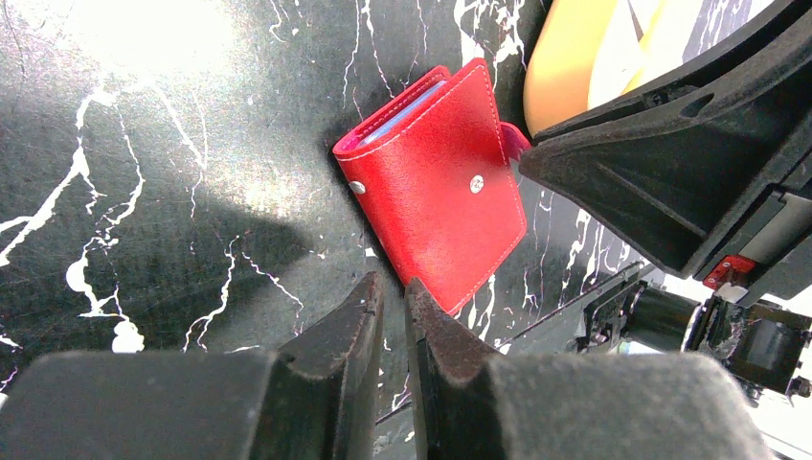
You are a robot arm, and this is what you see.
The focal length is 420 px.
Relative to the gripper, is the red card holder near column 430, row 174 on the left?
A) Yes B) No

B

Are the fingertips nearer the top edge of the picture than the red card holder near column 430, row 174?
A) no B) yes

A

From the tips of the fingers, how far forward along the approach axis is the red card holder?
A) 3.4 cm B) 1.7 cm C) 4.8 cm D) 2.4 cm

C

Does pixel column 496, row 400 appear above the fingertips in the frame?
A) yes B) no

B

